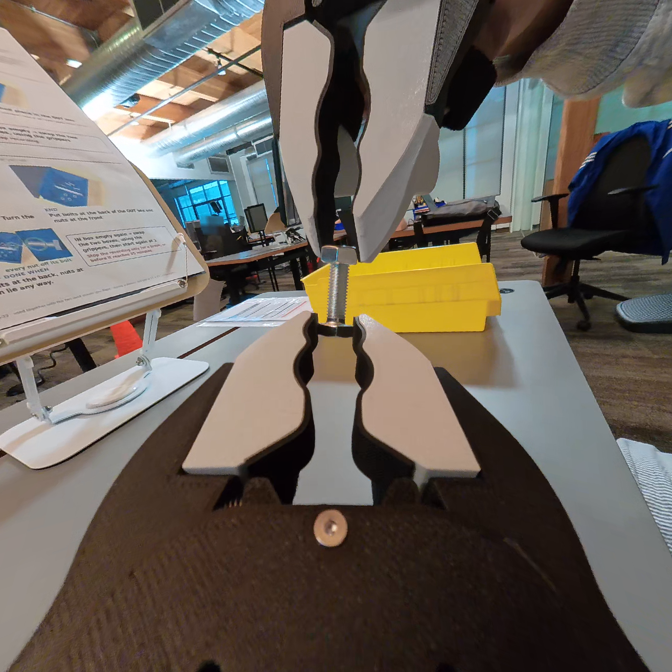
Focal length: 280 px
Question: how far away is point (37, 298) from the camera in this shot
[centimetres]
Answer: Close to 27.8 centimetres.

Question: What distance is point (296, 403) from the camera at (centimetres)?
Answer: Approximately 7.9 centimetres.

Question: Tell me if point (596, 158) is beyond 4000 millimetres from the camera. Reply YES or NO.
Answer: NO

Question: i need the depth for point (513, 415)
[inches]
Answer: The camera is 10.0 inches from point (513, 415).

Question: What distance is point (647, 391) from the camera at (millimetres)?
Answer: Close to 1238 millimetres.

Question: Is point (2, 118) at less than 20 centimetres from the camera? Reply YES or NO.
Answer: NO

